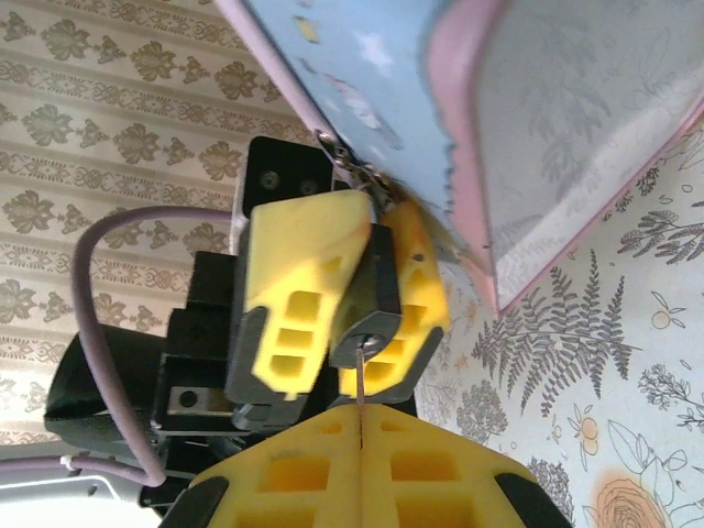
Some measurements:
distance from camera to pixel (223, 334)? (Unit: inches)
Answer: around 6.3 in
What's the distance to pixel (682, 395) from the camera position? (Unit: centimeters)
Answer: around 17.1 cm
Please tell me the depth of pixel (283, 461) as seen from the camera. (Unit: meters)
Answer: around 0.072 m
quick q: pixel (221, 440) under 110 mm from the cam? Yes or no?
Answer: no
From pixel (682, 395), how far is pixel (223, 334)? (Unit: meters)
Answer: around 0.183 m
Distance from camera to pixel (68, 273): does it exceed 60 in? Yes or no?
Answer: no
